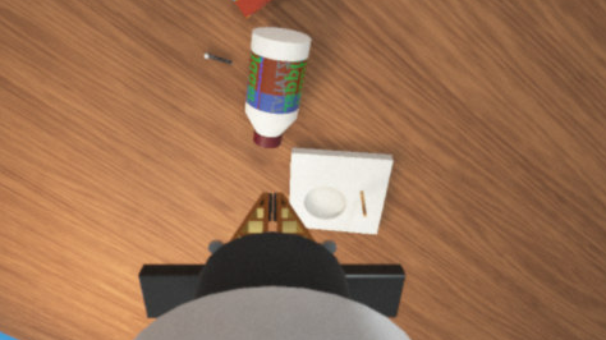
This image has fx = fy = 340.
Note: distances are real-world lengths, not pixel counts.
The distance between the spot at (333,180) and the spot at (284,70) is 15.3 centimetres.
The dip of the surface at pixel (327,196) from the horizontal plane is 0 degrees.
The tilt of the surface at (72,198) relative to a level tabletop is 0 degrees.
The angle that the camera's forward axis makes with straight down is 33 degrees.
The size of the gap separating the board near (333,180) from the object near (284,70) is 2.4 centimetres.
